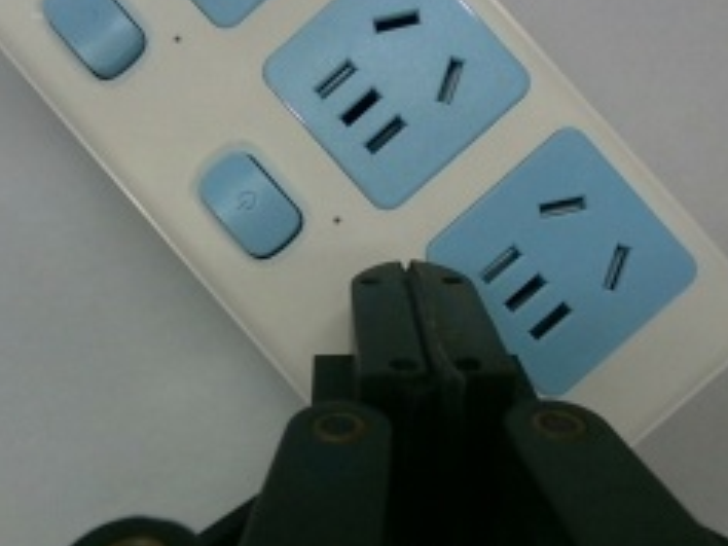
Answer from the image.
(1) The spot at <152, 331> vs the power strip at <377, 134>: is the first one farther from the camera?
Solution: Yes.
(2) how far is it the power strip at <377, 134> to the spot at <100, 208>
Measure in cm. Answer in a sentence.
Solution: Measured point to point, the power strip at <377, 134> and the spot at <100, 208> are 6.9 cm apart.
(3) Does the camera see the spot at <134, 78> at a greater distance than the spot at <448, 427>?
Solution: Yes.
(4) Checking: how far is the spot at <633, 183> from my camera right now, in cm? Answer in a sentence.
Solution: Judging by eye, the spot at <633, 183> is 11.4 cm from the camera.
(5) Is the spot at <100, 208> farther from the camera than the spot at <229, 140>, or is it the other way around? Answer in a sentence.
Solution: Comparing the spot at <229, 140> and the spot at <100, 208>, the more distant object is the spot at <100, 208>.
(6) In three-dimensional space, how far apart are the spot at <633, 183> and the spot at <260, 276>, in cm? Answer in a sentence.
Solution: A string stretched from the spot at <633, 183> to the spot at <260, 276> would measure 6.5 cm.
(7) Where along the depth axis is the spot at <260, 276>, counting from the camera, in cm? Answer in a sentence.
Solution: The spot at <260, 276> sits 11.6 cm from the camera.
